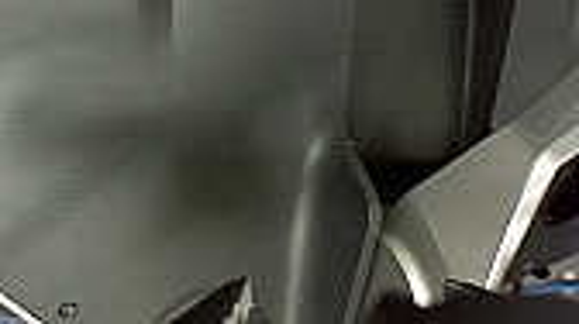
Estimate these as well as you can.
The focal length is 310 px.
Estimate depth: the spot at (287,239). 22.1 centimetres.
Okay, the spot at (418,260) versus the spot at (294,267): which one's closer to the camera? The spot at (418,260).
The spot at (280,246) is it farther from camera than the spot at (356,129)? No.
